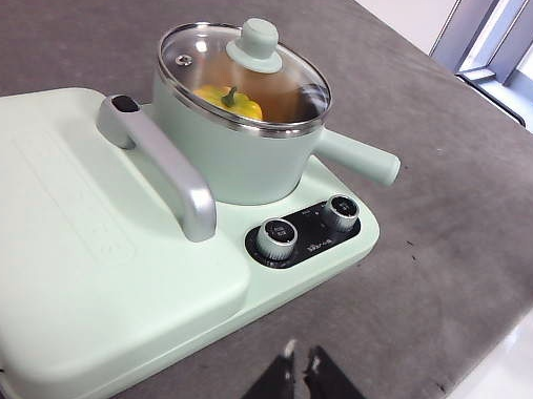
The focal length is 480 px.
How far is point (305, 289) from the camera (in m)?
0.41
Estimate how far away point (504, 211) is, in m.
0.69
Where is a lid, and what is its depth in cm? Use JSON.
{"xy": [232, 72], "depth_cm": 40.2}
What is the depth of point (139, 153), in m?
0.39
